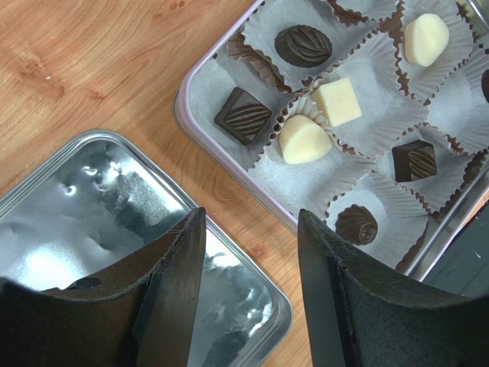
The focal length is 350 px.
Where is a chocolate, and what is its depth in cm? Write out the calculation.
Pixel: (302, 43)
Opposite edges: (274, 46), (331, 46)
Size in pixels = 331 - 274 = 57 px
Actual size ~ 3.6 cm
Distance = focal length * actual size / size in pixels = 350 * 3.6 / 57 = 22.1 cm
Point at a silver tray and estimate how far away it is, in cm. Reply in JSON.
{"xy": [98, 202], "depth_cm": 20.8}
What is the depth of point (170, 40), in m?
0.214
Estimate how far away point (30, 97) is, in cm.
19.5
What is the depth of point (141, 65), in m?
0.210
